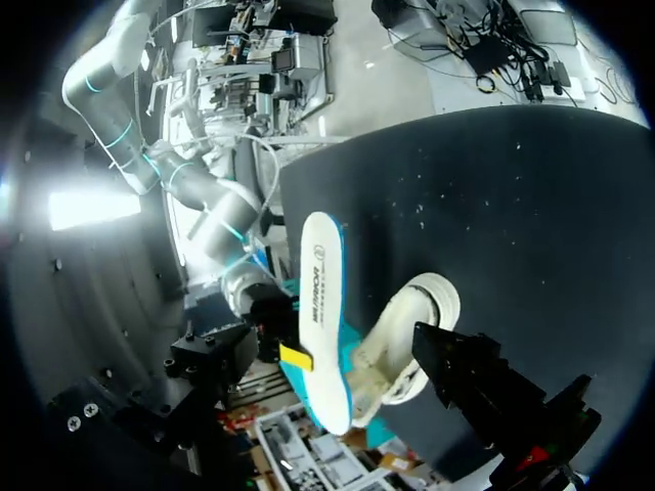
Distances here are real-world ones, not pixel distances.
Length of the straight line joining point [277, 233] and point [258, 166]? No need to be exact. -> Approximately 513 mm
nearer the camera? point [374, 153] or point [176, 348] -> Point [176, 348]
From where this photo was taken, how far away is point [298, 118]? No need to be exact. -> Approximately 1903 mm
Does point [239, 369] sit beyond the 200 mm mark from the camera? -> No
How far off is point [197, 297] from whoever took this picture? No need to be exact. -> Approximately 1617 mm
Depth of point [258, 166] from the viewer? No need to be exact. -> Approximately 1144 mm
